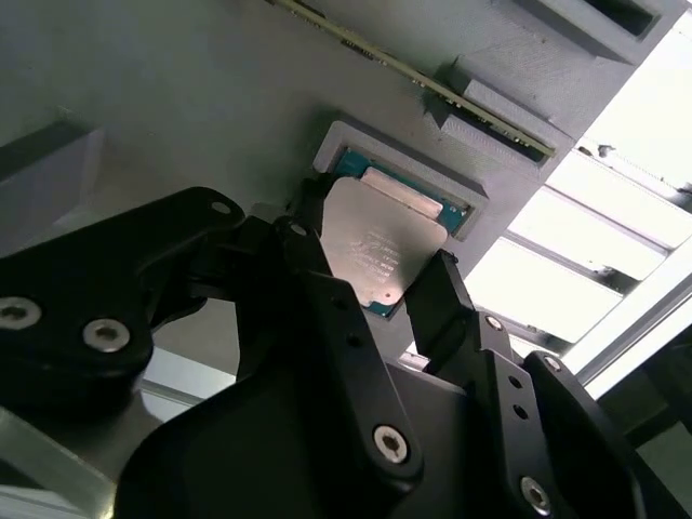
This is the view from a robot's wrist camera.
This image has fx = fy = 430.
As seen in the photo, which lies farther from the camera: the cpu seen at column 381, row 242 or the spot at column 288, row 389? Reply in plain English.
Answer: Probably the cpu seen at column 381, row 242.
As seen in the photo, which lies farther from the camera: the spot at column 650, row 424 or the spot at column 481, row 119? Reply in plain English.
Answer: Probably the spot at column 650, row 424.
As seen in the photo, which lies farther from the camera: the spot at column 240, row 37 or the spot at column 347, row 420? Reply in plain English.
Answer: Probably the spot at column 240, row 37.
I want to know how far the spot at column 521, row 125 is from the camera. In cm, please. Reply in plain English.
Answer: 11.5 cm.
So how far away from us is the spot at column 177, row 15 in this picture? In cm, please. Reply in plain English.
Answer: 12.5 cm, roughly.
